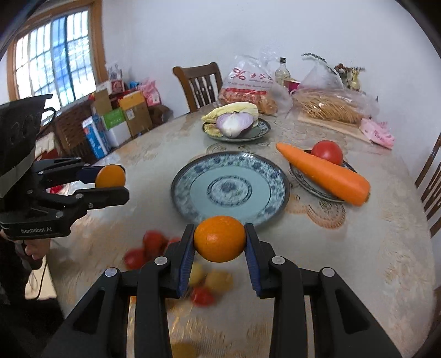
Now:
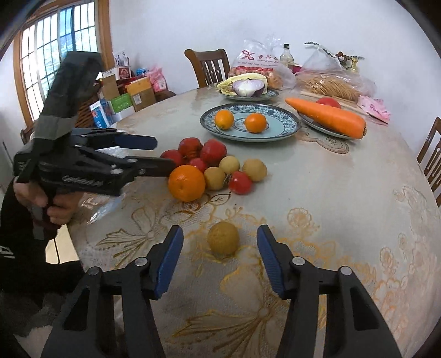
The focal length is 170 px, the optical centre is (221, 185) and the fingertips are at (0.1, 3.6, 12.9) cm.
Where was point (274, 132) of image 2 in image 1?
[256, 205]
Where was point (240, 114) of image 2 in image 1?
[220, 170]
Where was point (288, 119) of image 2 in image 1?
[276, 179]
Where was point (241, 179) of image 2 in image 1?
[202, 297]
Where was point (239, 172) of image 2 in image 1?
[201, 287]
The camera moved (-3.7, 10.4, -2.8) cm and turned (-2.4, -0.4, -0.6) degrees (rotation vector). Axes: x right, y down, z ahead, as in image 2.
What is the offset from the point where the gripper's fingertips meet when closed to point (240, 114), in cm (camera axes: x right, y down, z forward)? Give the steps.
Match in image 1: (220, 170)
Lens distortion: too large to triangulate
Estimated depth ≈ 32.2 cm
Right of the camera ≈ 3.9 cm
Down from the camera ≈ -14.2 cm
Offset = (right, down, depth) − fingertips = (3.9, -14.2, 32.2) − (0.1, 3.6, 12.9) = (3.8, -17.8, 19.3) cm
Is that point where the fingertips would close? no
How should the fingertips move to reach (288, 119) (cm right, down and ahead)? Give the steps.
Match in image 1: (276, 179)
Lens distortion: too large to triangulate
Estimated depth ≈ 28.7 cm
Right of the camera ≈ 12.8 cm
Down from the camera ≈ -12.5 cm
Offset = (right, down, depth) − fingertips = (12.8, -12.5, 28.7) − (0.1, 3.6, 12.9) = (12.7, -16.1, 15.8) cm
Is that point where the fingertips would close? no
